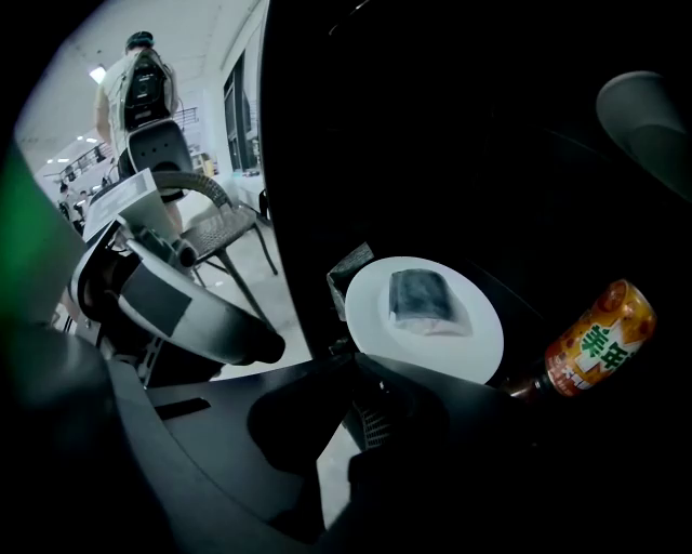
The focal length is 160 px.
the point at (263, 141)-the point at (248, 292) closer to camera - The point at (263, 141).
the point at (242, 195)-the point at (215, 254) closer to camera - The point at (215, 254).
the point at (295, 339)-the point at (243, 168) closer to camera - The point at (295, 339).
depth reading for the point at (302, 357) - 53.0cm.
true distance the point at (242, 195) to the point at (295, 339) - 165.1cm.
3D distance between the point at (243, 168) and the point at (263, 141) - 282.4cm.
